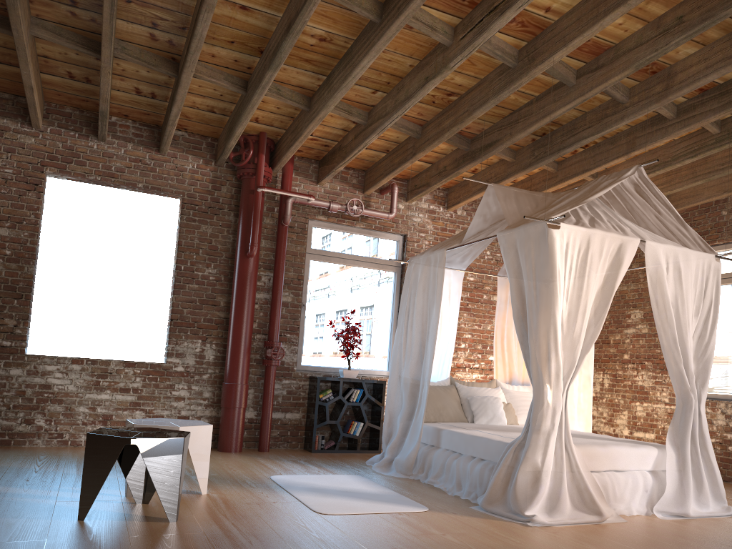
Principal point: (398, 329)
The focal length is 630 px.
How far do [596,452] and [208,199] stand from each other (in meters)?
4.77

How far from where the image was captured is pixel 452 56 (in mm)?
4664

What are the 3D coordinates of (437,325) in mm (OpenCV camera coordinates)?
(360, -31, 5716)

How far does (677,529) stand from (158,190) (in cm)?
578

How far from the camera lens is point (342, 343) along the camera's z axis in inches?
286

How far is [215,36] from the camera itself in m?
4.95

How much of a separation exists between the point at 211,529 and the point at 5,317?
3.87 m

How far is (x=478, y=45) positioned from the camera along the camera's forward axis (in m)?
4.44

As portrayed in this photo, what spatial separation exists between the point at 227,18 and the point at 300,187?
2.72 meters

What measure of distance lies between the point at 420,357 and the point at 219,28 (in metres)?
3.26

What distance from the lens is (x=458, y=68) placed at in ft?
17.3

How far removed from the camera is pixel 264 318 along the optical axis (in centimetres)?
711

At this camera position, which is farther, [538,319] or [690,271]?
[690,271]

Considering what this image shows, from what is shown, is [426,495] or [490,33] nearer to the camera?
[490,33]

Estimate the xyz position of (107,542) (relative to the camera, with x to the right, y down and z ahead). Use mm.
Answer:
(-1451, 1071, 3167)

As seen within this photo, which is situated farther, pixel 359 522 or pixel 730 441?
pixel 730 441

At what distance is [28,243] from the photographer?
613 cm

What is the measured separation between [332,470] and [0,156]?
14.4ft

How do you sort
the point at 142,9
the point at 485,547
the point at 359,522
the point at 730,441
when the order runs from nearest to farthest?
the point at 485,547, the point at 359,522, the point at 142,9, the point at 730,441

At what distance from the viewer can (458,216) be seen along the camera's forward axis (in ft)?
27.1

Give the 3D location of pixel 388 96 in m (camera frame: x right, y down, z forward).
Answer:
(-0.09, -2.11, 5.71)

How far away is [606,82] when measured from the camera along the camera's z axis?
4.87 metres

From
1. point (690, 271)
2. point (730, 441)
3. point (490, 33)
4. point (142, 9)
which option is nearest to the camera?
point (490, 33)
